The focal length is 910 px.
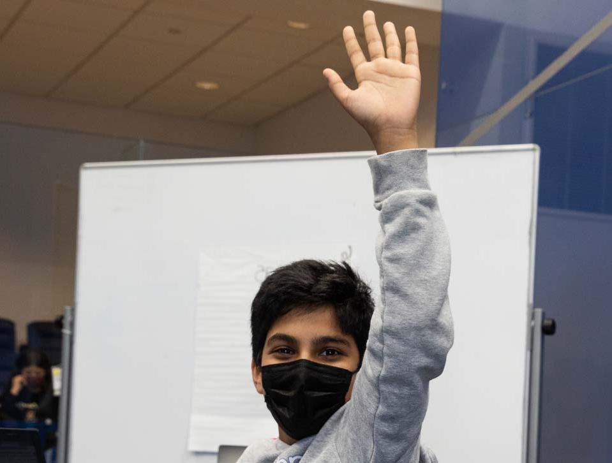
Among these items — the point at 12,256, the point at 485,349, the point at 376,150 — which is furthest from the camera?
the point at 12,256

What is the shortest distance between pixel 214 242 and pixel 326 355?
1.20 m

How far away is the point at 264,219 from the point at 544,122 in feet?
2.47

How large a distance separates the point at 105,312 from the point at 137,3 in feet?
9.06

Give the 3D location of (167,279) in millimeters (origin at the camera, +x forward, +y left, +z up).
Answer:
(2348, 356, -122)

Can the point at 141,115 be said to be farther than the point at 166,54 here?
Yes

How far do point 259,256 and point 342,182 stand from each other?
28 centimetres

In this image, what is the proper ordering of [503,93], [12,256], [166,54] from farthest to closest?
1. [12,256]
2. [166,54]
3. [503,93]

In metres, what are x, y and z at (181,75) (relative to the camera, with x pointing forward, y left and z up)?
(6.16, 0.84, 1.05)

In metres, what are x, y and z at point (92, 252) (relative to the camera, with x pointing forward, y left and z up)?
(2.42, 0.57, -0.06)

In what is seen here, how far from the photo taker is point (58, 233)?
6.91m

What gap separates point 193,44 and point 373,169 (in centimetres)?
462

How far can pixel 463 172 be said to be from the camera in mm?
2109

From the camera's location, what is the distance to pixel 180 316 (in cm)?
233

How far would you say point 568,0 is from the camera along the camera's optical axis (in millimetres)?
2203

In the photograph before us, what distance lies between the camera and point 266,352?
1.17 m

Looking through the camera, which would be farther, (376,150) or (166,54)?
(166,54)

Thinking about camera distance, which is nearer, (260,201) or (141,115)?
(260,201)

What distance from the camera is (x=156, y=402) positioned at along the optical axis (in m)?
2.31

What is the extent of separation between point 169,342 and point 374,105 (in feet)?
4.72

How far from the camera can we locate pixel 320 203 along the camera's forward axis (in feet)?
7.37

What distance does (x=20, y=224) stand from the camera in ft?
22.5

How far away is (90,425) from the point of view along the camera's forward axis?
236cm
